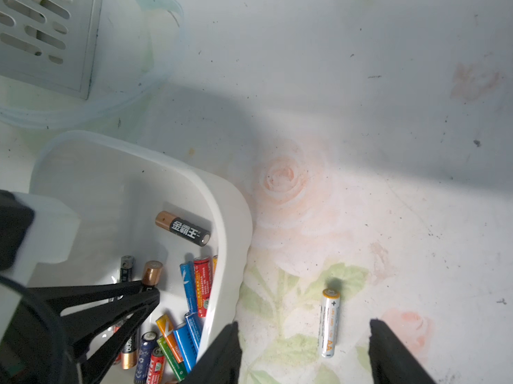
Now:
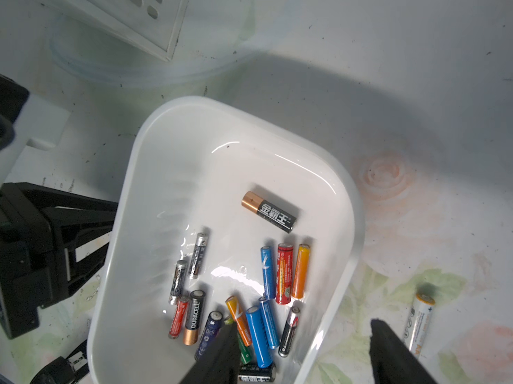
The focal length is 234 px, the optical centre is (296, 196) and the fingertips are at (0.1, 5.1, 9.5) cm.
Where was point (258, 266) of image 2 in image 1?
[180, 282]
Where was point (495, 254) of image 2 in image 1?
[389, 241]
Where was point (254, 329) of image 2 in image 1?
[182, 345]
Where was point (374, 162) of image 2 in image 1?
[271, 168]
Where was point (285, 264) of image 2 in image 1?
[201, 276]
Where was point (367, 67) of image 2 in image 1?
[252, 81]
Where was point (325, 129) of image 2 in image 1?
[224, 143]
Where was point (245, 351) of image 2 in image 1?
[178, 368]
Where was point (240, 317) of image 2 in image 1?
[170, 335]
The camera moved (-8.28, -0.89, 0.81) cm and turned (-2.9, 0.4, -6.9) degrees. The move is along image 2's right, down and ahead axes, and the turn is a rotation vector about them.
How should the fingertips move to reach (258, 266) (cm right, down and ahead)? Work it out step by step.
Match in image 1: (180, 282)
Lens distortion: small
Corrected for the turn = (180, 282) rotated by (2.9, -0.4, 6.9) degrees = (171, 255)
Shift in x = 171 - 258 = -87 px
Pixels from centre = 171 - 296 = -125 px
Depth = (focal length × move right - pixels from centre × move ahead) / shift = (234 × (-8.28) - (-125) × 0.81) / (-87) = (-1937.52 - (-101.25)) / (-87) = -1836.27 / (-87) = 21.1 cm
Right of the camera ≈ -3.5 cm
Down from the camera ≈ 5.9 cm
From the fingertips = (right, down, depth) - fingertips = (-3.5, 5.9, 21.1) - (0.1, 5.1, 9.5) = (-3.6, 0.8, 11.6) cm
Between the fingers? no
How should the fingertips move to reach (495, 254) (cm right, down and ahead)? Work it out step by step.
Match in image 1: (389, 241)
Lens distortion: small
Corrected for the turn = (389, 241) rotated by (2.9, -0.4, 6.9) degrees = (381, 239)
Shift in x = 381 - 495 = -114 px
Pixels from centre = 381 - 296 = 85 px
Depth = (focal length × move right - pixels from centre × move ahead) / shift = (234 × (-8.28) - 85 × 0.81) / (-114) = (-1937.52 - 68.85) / (-114) = -2006.37 / (-114) = 17.6 cm
Right of the camera ≈ 15.0 cm
Down from the camera ≈ 4.0 cm
From the fingertips = (right, down, depth) - fingertips = (15.0, 4.0, 17.6) - (0.1, 5.1, 9.5) = (14.9, -1.1, 8.1) cm
Between the fingers? no
